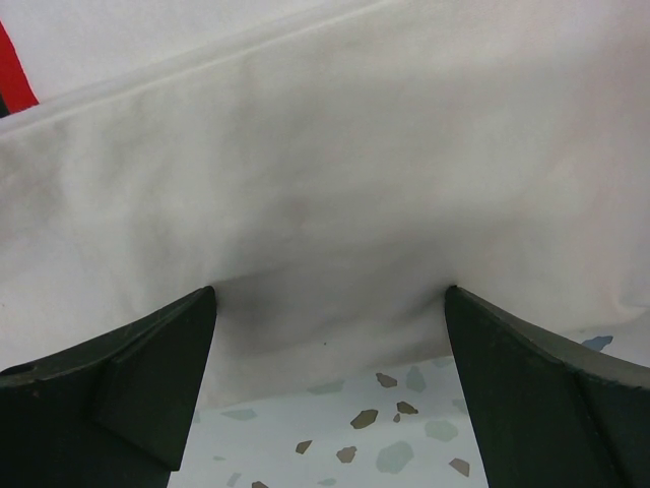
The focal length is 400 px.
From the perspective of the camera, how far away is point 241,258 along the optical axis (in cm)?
14.6

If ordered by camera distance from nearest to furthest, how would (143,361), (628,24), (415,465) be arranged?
(143,361) < (628,24) < (415,465)

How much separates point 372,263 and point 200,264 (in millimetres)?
63

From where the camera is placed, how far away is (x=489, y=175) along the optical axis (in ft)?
0.438

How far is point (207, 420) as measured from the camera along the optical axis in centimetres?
17.6

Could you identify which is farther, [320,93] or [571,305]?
[571,305]

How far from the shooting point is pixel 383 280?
5.86 inches

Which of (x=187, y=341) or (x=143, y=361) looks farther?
(x=187, y=341)

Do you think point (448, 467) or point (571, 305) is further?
point (448, 467)

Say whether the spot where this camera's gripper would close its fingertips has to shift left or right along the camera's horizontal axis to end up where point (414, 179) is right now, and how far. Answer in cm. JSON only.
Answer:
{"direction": "right", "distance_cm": 2.9}

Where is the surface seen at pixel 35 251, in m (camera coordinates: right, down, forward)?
(-0.111, 0.000, 0.146)

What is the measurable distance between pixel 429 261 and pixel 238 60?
9.2 centimetres

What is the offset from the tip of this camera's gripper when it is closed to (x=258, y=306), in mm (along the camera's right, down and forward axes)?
(-27, 4, 4)

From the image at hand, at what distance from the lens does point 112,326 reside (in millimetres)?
158

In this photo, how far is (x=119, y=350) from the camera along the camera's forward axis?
0.086 meters

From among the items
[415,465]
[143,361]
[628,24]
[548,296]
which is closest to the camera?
[143,361]

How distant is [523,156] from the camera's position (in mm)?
131

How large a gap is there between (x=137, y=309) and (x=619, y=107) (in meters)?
0.183

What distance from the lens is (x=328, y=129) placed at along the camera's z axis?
5.06 inches

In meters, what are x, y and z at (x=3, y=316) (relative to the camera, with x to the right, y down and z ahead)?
(-0.131, 0.026, 0.157)

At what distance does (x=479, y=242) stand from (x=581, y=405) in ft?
0.265

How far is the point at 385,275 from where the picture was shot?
0.486ft

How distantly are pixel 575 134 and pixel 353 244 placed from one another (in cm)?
8.1

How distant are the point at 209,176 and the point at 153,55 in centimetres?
4.0

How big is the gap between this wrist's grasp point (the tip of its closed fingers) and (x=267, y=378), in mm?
48

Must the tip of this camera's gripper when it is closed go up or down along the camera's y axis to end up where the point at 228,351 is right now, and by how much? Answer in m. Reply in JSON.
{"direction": "down", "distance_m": 0.023}

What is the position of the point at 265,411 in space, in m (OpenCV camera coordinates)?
(-0.030, 0.070, 0.174)
